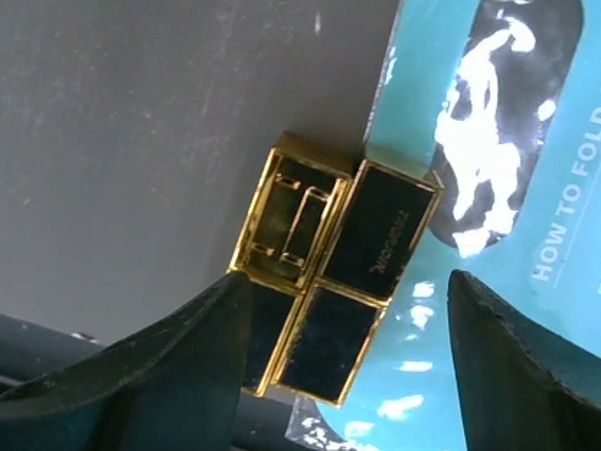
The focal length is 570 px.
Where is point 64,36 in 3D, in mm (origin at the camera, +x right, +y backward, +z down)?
(-67, -166, -54)

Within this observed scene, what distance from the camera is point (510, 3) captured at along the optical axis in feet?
0.490

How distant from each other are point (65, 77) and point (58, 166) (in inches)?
1.07

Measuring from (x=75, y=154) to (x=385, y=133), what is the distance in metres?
0.093

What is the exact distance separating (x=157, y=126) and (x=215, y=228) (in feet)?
0.116

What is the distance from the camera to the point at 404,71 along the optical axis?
15.8 cm

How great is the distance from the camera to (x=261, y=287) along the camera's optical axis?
0.160 metres

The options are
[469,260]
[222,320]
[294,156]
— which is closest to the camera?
[222,320]

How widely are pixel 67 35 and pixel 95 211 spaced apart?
0.172 feet

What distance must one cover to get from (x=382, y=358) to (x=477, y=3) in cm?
11.6

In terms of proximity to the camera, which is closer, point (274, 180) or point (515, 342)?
point (515, 342)

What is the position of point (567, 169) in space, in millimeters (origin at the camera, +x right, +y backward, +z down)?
(81, -163, -17)

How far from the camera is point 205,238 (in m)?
0.182

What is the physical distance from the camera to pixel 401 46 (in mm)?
156

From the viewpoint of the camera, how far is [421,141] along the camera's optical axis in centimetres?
16.5

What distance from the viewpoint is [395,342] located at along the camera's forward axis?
0.188 m

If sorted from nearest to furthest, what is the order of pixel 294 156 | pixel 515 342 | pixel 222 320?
pixel 515 342 → pixel 222 320 → pixel 294 156

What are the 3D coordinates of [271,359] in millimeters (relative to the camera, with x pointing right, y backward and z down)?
(-8, -167, 39)

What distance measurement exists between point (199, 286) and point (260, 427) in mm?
67

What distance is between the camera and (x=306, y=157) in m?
0.149

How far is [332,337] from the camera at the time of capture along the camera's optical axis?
0.163 metres

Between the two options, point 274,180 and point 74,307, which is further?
point 74,307

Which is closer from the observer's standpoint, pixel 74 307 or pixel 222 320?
pixel 222 320
